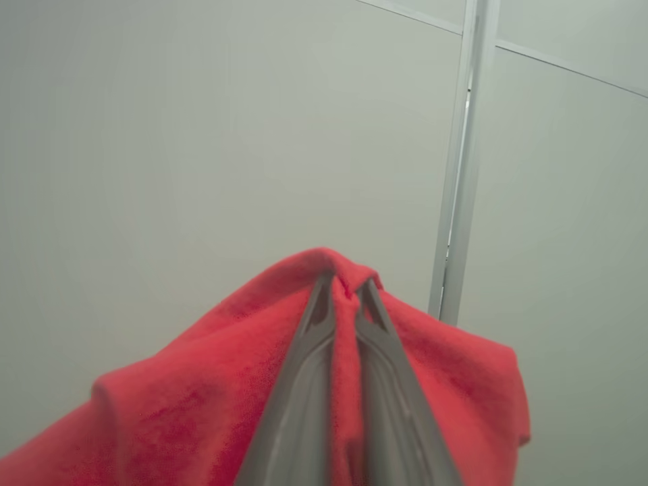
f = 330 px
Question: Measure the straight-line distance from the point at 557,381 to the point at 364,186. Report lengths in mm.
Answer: About 721 mm, straight-line.

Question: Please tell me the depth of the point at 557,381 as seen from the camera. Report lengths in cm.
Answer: The camera is 78.7 cm from the point at 557,381.

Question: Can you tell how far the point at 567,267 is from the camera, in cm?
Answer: 77.5 cm, roughly.

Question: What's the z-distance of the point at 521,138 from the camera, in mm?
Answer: Roughly 717 mm.

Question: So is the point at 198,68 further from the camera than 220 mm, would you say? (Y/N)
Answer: Y

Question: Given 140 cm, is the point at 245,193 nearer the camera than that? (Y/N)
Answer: Y

